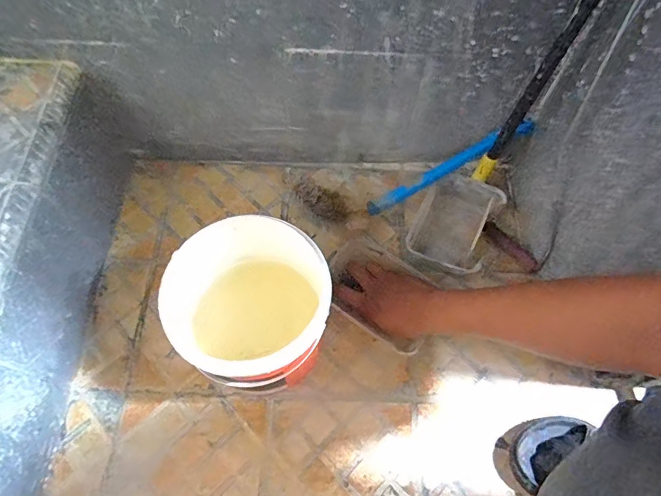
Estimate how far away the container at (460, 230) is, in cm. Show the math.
Opposite edges: (472, 179), (437, 270)
True size ≈ 15.9 cm
Size in the image = √((472 - 437)² + (270 - 179)²) = 97 px
Focal length ≈ 430 px
Distance from the camera = focal length · true size / size in the image = 430 · 15.9 / 97 = 70.5 cm
